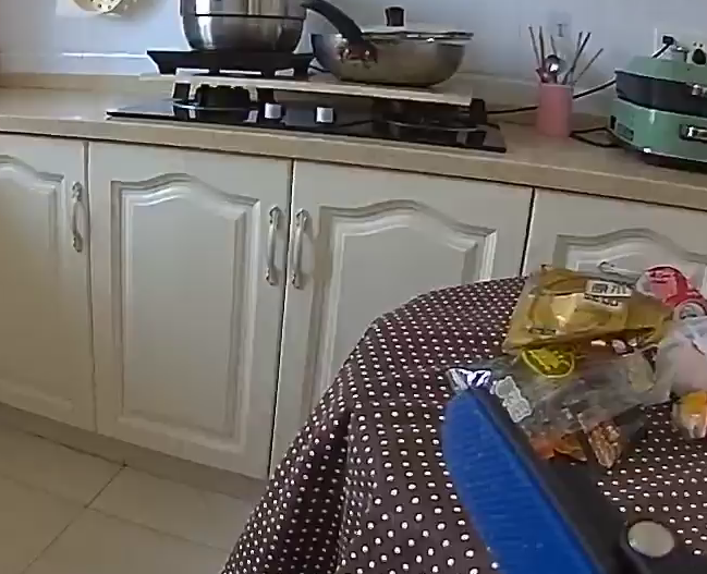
### Give the depth of the spot at (x=573, y=68) relative to the camera. (in metres) Tell me briefly.
I'd estimate 1.44 metres.

### Give the depth of the spot at (x=273, y=88) relative to the camera. (in metres) Tell me briefly.
I'd estimate 1.24 metres.

### Give the depth of the spot at (x=507, y=163) relative to the camera. (in metres) Tell me briefly.
I'd estimate 1.05 metres.

### Give the depth of the spot at (x=500, y=215) relative to the camera. (in metres) Tell me briefly.
I'd estimate 1.09 metres.

### Give the depth of the spot at (x=608, y=188) relative to the camera. (in metres) Tell me briefly.
I'd estimate 1.03 metres.

